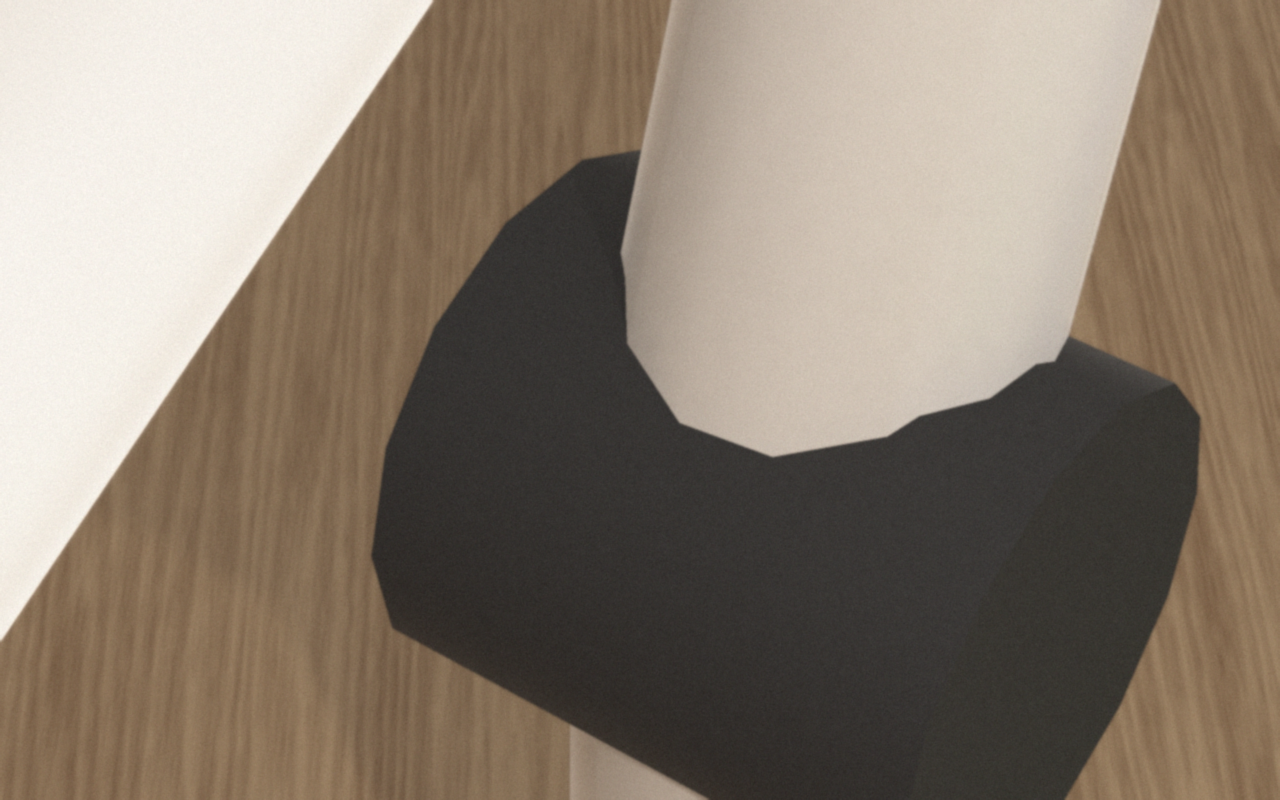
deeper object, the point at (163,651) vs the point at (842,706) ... the point at (163,651)
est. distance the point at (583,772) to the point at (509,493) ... 8.4 centimetres
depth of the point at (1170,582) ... 63.9 centimetres
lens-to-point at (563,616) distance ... 58.9 centimetres
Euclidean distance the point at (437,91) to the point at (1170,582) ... 46.7 centimetres
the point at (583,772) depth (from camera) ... 64.9 centimetres
